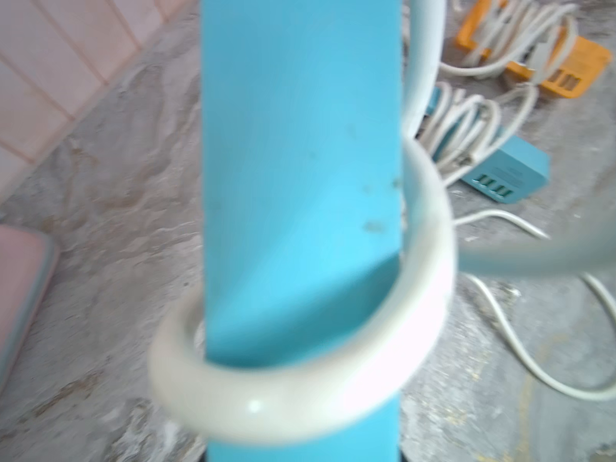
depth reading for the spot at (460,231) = 29.3 cm.
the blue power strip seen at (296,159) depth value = 5.0 cm.
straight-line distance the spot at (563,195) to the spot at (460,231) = 13.2 cm.
